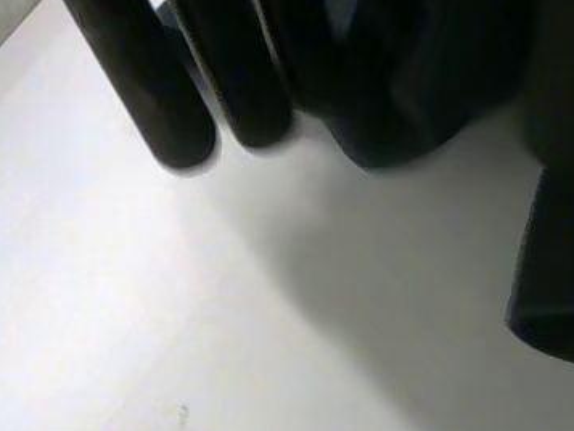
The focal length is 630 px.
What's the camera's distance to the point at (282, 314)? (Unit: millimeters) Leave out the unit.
188
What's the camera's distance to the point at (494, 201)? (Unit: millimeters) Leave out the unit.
160
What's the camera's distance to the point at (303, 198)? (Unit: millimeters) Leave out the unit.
209
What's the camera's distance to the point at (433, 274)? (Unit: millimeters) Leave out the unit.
161
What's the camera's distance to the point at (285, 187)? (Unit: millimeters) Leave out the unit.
219
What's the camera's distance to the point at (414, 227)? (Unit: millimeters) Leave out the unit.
173
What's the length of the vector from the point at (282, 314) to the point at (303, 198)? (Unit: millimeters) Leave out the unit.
41
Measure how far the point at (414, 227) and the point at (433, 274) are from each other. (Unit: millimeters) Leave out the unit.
17
